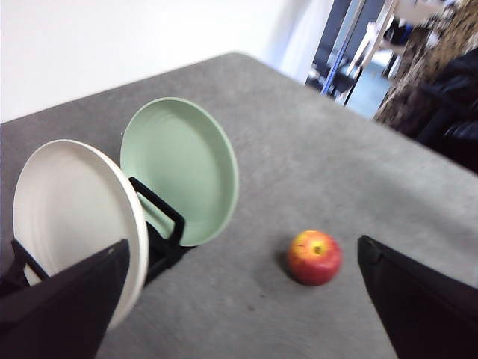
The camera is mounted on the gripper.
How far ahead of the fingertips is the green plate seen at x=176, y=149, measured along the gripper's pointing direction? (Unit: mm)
354mm
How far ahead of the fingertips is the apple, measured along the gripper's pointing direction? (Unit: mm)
291mm
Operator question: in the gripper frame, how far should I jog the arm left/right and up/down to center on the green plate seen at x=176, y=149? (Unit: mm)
96mm left / 55mm down
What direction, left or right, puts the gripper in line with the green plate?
Left
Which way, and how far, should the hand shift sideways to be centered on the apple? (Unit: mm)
94mm right
